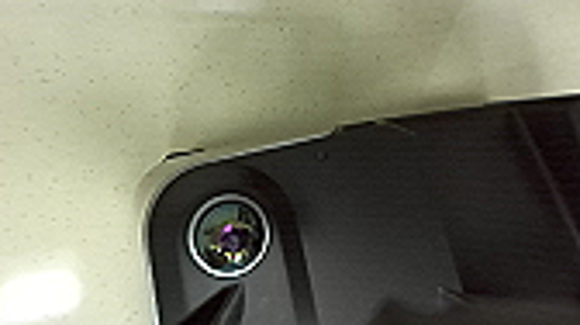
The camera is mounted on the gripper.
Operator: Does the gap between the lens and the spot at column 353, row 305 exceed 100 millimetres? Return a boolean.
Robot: true
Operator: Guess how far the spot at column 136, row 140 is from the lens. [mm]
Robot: 466 millimetres
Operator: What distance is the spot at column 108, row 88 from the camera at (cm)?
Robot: 46.3 centimetres
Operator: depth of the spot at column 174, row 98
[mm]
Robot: 486 millimetres
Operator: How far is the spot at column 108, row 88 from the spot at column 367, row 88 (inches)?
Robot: 17.1 inches
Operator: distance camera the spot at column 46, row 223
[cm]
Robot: 42.7 centimetres
